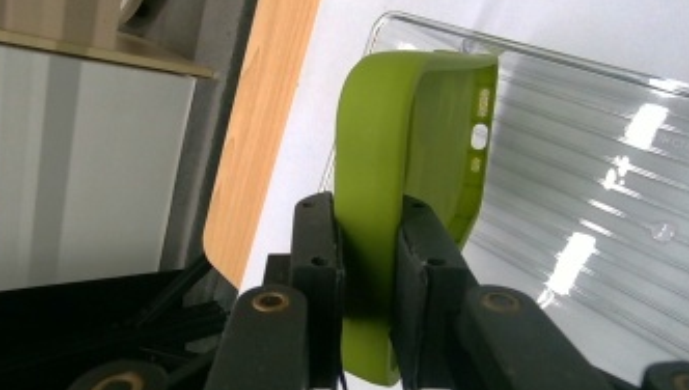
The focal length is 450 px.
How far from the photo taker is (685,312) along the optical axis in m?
0.20

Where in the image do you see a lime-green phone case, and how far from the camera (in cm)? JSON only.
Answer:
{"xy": [393, 164], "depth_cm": 8.8}

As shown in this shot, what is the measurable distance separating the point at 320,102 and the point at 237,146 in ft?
0.41

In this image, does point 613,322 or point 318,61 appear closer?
point 613,322

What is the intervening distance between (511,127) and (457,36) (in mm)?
61

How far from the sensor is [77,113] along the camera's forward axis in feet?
3.81

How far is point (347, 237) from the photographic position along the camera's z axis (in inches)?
3.69

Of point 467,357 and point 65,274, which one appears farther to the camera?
point 65,274

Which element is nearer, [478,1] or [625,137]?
[625,137]

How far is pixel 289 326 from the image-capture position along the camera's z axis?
0.213ft

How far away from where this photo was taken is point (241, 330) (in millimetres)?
63

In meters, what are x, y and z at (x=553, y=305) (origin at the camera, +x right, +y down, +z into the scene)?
(0.103, 0.055, 0.229)

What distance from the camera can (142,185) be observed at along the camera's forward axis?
1386 mm

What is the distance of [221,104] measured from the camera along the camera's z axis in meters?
1.43

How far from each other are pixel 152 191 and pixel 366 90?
1.48 m

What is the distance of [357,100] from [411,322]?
4.3cm

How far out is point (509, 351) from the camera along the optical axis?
0.06 metres

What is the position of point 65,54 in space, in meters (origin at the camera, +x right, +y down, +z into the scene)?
(-0.710, -0.356, 1.098)
